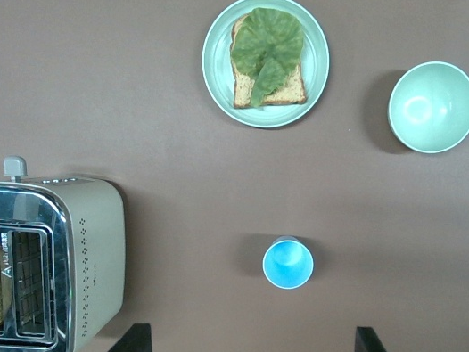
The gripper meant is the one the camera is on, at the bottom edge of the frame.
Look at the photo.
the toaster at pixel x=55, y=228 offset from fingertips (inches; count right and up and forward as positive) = -10.3, 0.9, 10.2
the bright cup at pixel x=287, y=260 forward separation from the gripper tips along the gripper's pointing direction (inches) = 16.8
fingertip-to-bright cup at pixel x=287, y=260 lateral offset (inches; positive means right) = 1.2
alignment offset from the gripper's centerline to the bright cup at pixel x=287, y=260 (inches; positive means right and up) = 1.2, -2.1
